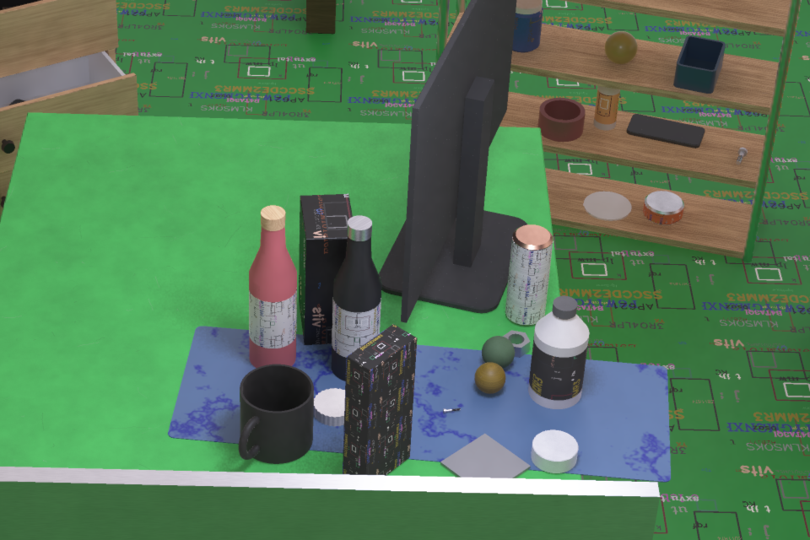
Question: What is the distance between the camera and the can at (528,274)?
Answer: 8.4 feet

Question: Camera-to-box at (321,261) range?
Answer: 8.2 feet

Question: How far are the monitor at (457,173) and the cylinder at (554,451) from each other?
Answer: 1.4 feet

